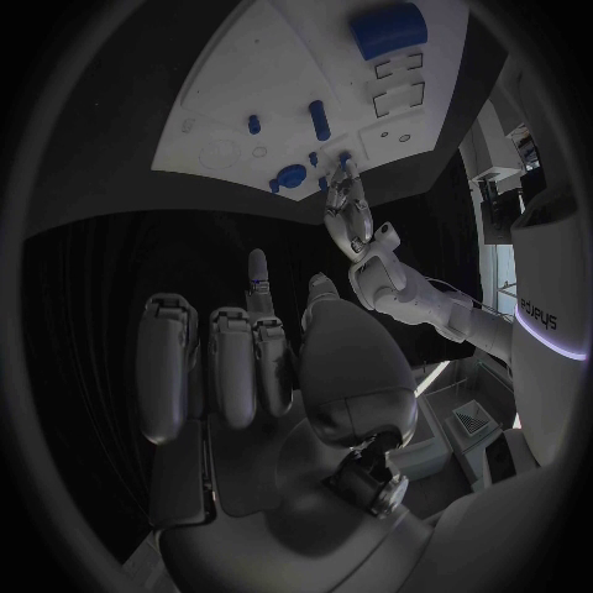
In the actual world, the spot at pixel (255, 145) is how far from the spot at pixel (418, 172)? (in centimeters) Use a full sentence.

Between the spot at pixel (255, 145) and the spot at pixel (418, 172), the distance is 47.3 centimetres.

How much greater is the camera distance to the spot at pixel (289, 197) than to the spot at pixel (262, 166)? (in centimeters) Use a full sentence.

Taking the spot at pixel (262, 166) as the reference, the spot at pixel (289, 197) is farther away by 16.3 centimetres.

Work out how far the spot at pixel (242, 201) is from the camera's viewpoint. (in centimeters) Use a full sentence.

From where the picture was taken, the spot at pixel (242, 201) is about 38.7 centimetres away.

Quick one: depth of the spot at pixel (376, 171)? (in centimeters) Use a full sentence.

The z-distance from the camera to the spot at pixel (376, 171) is 35.4 centimetres.

Work out how far the spot at pixel (418, 172) is from the camera's viewpoint. (in centimeters) Use a full sentence.

The photo places the spot at pixel (418, 172) at a depth of 35.9 centimetres.

is the spot at pixel (356, 163) nearer to camera compared to the spot at pixel (255, 145)
(Y/N)

N

